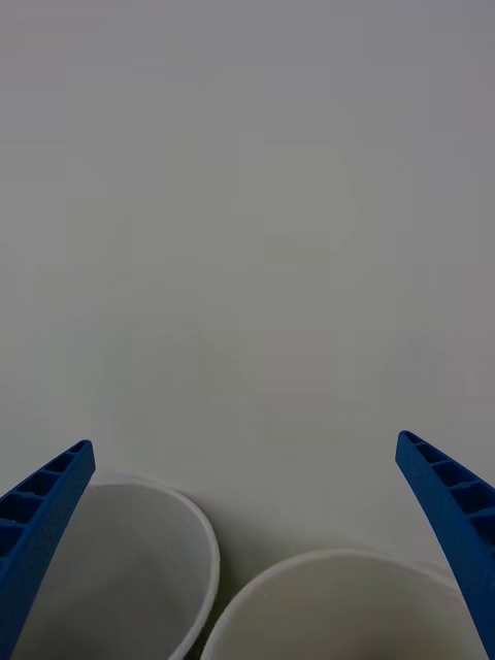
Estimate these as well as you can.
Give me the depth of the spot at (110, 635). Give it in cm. The spot at (110, 635) sits about 37.1 centimetres away.
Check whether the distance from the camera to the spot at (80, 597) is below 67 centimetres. Yes
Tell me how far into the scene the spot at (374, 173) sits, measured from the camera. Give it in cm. I'd say 23.8 centimetres.
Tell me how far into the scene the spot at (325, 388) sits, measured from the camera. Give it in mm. The depth is 286 millimetres.
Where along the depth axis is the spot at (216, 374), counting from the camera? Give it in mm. Roughly 324 millimetres from the viewpoint.
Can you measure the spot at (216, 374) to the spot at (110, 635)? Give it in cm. Close to 27.2 centimetres.
